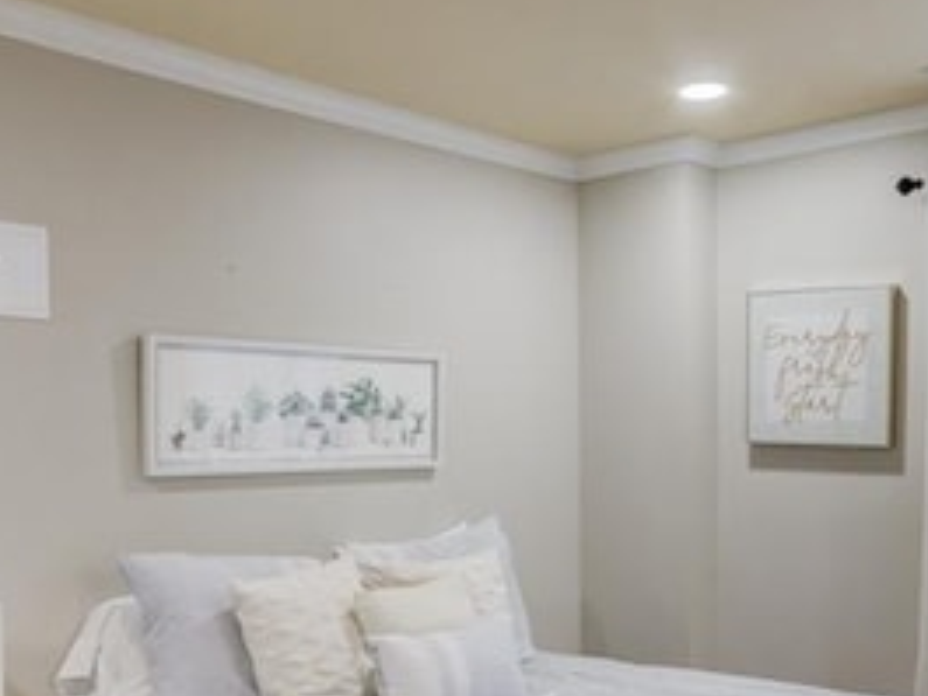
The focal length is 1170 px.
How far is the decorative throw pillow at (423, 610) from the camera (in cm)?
298.6
